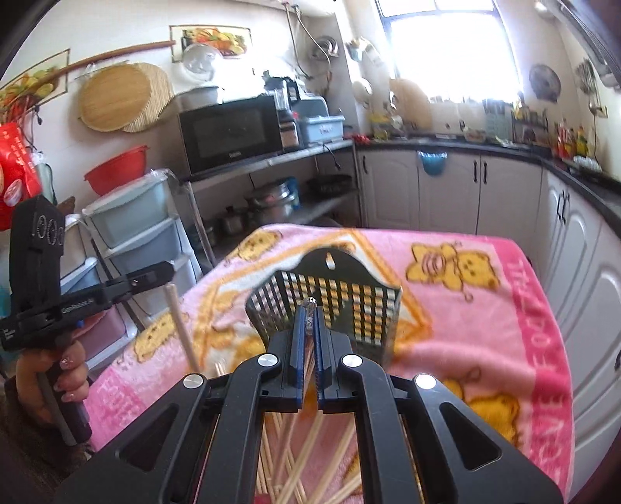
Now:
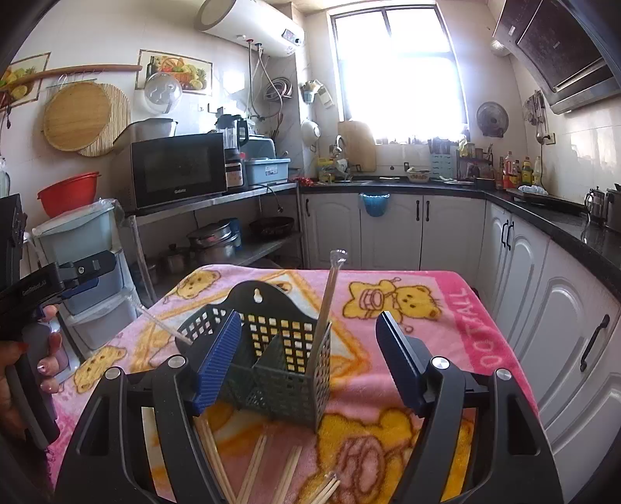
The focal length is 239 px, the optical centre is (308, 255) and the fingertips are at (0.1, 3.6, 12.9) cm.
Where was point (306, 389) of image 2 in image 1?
[377, 357]
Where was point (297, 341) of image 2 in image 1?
[367, 306]
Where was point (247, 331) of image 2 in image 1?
[317, 295]
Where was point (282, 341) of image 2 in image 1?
[352, 306]
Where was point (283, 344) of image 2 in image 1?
[352, 308]
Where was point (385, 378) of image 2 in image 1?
[447, 346]
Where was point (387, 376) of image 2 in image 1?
[448, 344]
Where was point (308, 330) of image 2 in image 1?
[379, 295]
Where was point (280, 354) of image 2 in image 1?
[349, 319]
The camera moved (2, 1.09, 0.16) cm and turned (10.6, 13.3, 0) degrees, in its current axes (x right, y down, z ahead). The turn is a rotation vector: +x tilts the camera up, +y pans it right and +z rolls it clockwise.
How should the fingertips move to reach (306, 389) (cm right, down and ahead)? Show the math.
Match in image 1: (377, 357)
Lens distortion: too large to triangulate
Depth ≈ 20.1 cm
Right of the camera ≈ -0.2 cm
Down from the camera ≈ 12.7 cm
Offset = (right, down, depth) - fingertips = (-0.2, 12.7, 20.1) - (0.1, 3.6, 12.9) = (-0.3, 9.1, 7.2) cm
Between the fingers? no
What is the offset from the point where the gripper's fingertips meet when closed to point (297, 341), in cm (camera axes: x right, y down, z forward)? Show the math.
Match in image 1: (367, 306)
Lens distortion: too large to triangulate
Depth ≈ 27.4 cm
Right of the camera ≈ -1.2 cm
Down from the camera ≈ 10.4 cm
Offset = (right, down, depth) - fingertips = (-1.2, 10.4, 27.4) - (0.1, 3.6, 12.9) = (-1.3, 6.8, 14.5) cm
Between the fingers? no
